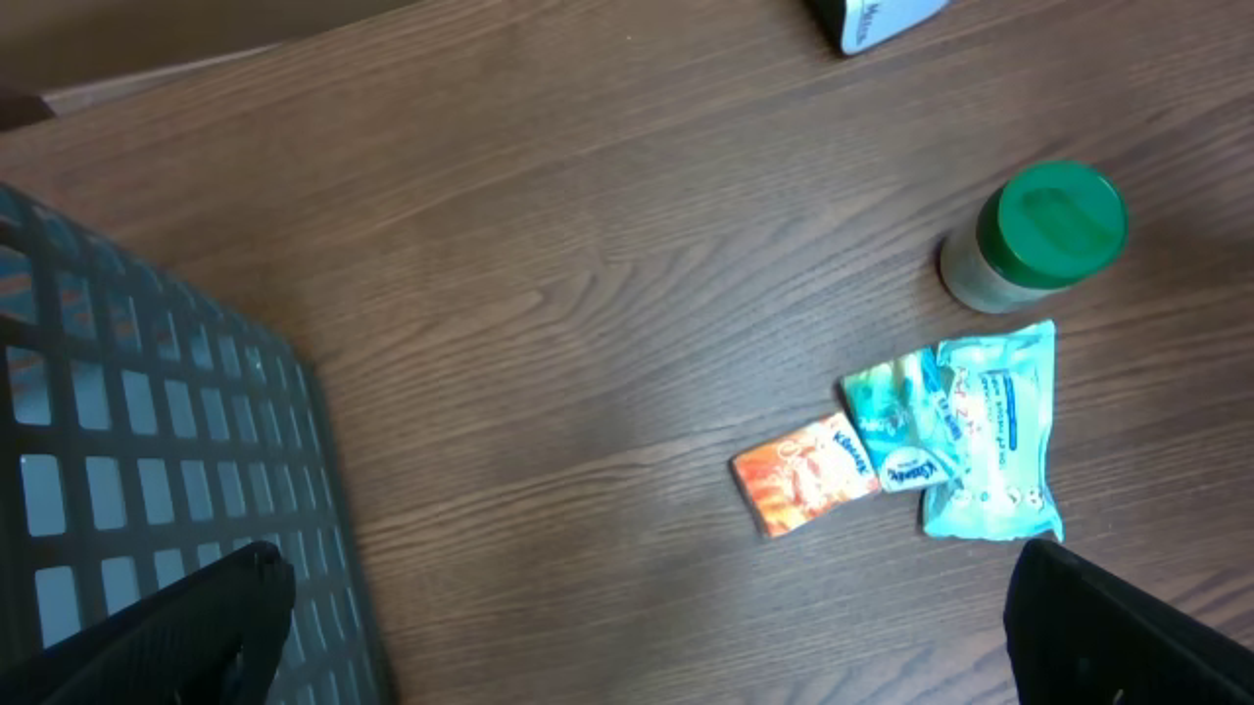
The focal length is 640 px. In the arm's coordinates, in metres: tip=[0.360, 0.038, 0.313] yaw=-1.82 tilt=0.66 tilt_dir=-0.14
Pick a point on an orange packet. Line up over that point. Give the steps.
Orange packet: at (804, 472)
Where the gripper would land: (669, 503)
Offset right in the image: about 0.080 m
Offset up in the image: about 0.019 m
Image right, in the arm's axes = (cos(yaw), sin(yaw)) = (cos(-1.82), sin(-1.82)) = (-0.247, -0.969)
Image up, in the arm's axes = (-sin(yaw), cos(yaw)) = (0.969, -0.247)
Move = offset right * image right + offset up * image up = 0.080 * (-0.247, -0.969) + 0.019 * (0.969, -0.247) = (-0.001, -0.082) m
Target = tip + move = (0.360, 0.038) + (-0.001, -0.082) = (0.359, -0.044) m
Length of the move = sqrt((-0.001)^2 + (-0.082)^2) = 0.082 m
Lined up already (within 0.02 m)? 0.082 >= 0.02, so no
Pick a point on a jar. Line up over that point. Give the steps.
Jar: at (1043, 237)
Where the gripper would land: (669, 503)
Offset right in the image: about 0.199 m
Offset up in the image: about 0.140 m
Image right, in the arm's axes = (cos(yaw), sin(yaw)) = (cos(-1.82), sin(-1.82)) = (-0.247, -0.969)
Image up, in the arm's axes = (-sin(yaw), cos(yaw)) = (0.969, -0.247)
Move = offset right * image right + offset up * image up = 0.199 * (-0.247, -0.969) + 0.140 * (0.969, -0.247) = (0.087, -0.227) m
Target = tip + move = (0.360, 0.038) + (0.087, -0.227) = (0.447, -0.189) m
Length of the move = sqrt(0.087^2 + (-0.227)^2) = 0.243 m
Lined up already (within 0.02 m)? 0.243 >= 0.02, so no
